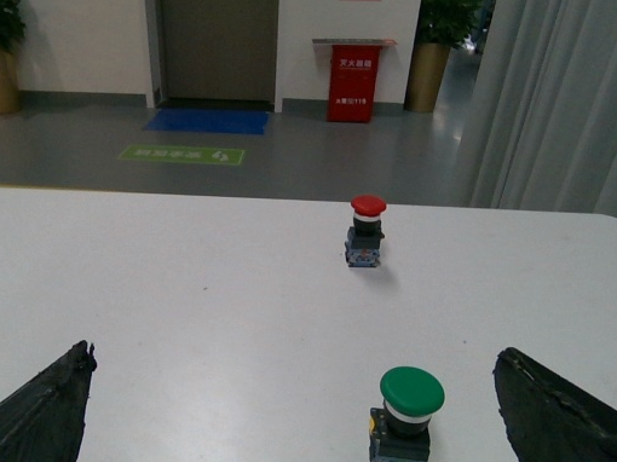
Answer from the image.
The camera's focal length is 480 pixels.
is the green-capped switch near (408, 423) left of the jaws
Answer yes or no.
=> No.
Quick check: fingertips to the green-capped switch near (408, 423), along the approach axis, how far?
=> 11.9cm.
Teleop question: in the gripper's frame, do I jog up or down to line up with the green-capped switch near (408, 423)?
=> Down.
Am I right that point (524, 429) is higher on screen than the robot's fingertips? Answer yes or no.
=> No.
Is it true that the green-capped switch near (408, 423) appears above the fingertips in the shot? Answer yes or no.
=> No.
